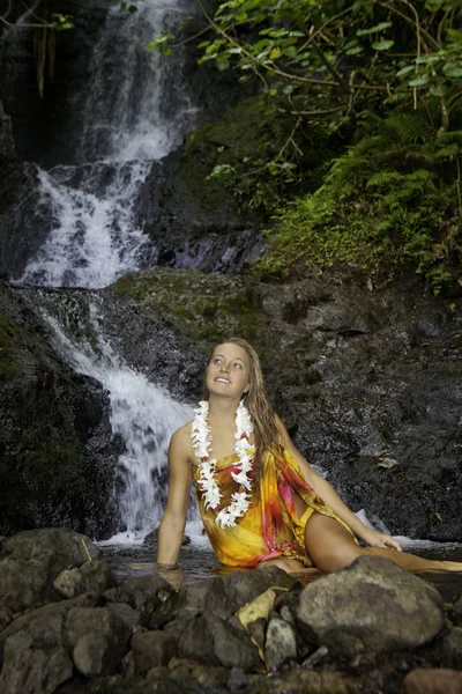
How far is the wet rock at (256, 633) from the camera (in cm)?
227.7
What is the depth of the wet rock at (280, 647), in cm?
221.1
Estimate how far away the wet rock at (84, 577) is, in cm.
261.9
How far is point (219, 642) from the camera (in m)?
2.205
